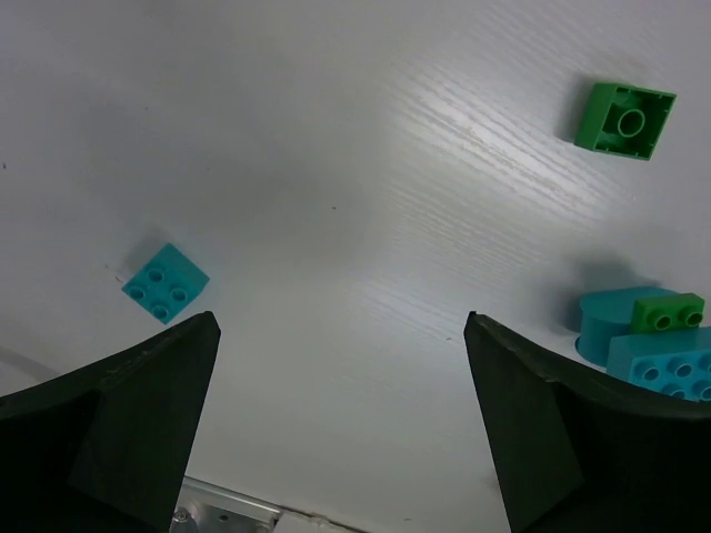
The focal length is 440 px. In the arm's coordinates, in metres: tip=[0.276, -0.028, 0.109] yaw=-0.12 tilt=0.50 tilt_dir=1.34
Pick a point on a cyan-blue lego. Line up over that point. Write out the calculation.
Cyan-blue lego: pixel (169, 282)
Where the gripper would land: (335, 231)
Gap right in the image ≈ -0.091 m
Gap up in the image ≈ -0.022 m
Image right, in the arm's axes = (cos(yaw), sin(yaw)) = (cos(-0.12), sin(-0.12)) = (0.993, -0.120)
Image up, in the arm's axes = (-sin(yaw), cos(yaw)) = (0.120, 0.993)
Move = gap right * image right + gap up * image up = -0.091 * (0.993, -0.120) + (-0.022) * (0.120, 0.993) = (-0.093, -0.011) m
Goal = tip + move = (0.276, -0.028) + (-0.093, -0.011) = (0.183, -0.039) m
Length of the move = sqrt((-0.093)^2 + (-0.011)^2) = 0.094 m
Already lined up (within 0.02 m)? 0.094 >= 0.02, so no
